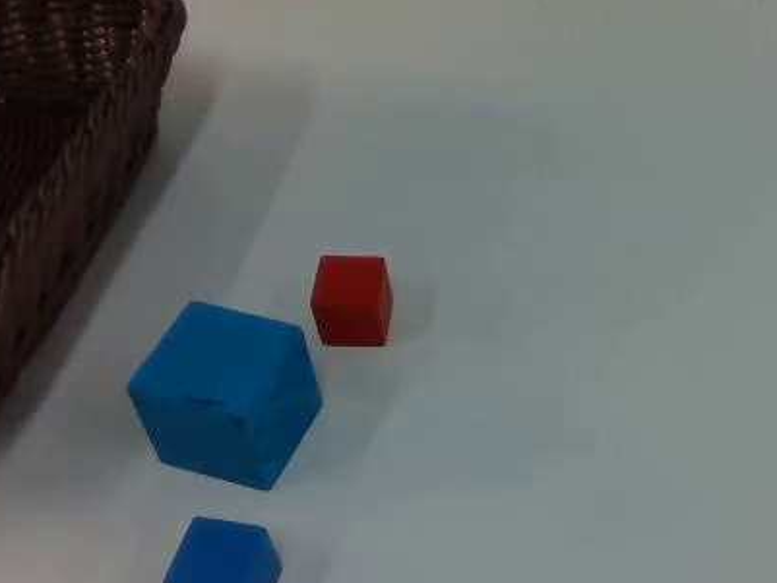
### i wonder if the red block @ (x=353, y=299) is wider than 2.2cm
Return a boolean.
true

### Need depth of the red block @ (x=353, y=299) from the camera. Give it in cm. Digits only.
52.0

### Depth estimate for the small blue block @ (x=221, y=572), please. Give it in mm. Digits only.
428

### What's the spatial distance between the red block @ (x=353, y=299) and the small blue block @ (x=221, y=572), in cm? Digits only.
14.4

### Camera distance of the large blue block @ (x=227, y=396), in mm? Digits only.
454

